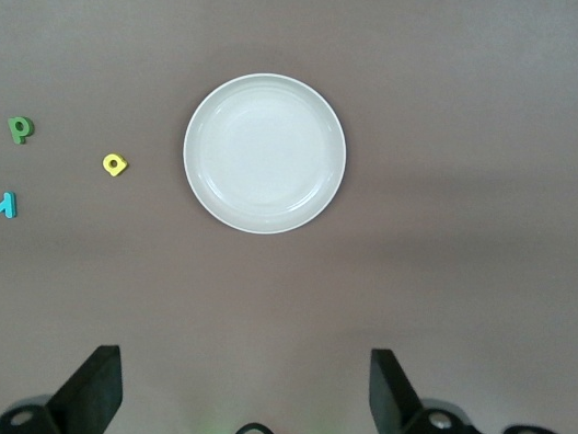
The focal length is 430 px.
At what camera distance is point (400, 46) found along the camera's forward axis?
0.503 metres

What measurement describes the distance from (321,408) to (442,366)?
0.643ft

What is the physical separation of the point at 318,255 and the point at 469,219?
0.685 feet

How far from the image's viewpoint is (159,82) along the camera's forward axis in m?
0.507

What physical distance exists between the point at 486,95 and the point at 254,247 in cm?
35.4

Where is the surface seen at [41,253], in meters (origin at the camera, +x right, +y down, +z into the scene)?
(-0.342, 0.051, 0.574)

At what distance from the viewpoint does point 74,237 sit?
568 millimetres

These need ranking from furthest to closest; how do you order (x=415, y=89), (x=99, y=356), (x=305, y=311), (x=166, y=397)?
(x=166, y=397), (x=305, y=311), (x=415, y=89), (x=99, y=356)

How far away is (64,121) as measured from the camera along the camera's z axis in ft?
1.697

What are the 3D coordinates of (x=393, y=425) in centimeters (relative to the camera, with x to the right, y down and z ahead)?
(3.0, 5.9, 12.2)

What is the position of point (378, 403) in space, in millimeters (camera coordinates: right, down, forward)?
(28, 59, 136)

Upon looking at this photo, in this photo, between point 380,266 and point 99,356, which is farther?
point 380,266

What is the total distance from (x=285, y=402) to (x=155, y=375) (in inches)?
7.95

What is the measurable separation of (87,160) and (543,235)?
2.027ft

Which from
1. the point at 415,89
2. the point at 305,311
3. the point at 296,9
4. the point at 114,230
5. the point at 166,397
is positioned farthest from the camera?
the point at 166,397

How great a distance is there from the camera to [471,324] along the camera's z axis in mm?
626

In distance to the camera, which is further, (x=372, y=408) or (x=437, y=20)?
(x=437, y=20)

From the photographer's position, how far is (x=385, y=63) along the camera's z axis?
50.9 cm

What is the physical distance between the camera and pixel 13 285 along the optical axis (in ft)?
1.929

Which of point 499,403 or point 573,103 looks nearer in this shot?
point 573,103

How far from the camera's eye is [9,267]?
57.9 centimetres

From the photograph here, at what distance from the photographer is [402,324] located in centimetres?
62.3

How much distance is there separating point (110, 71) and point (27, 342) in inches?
16.37
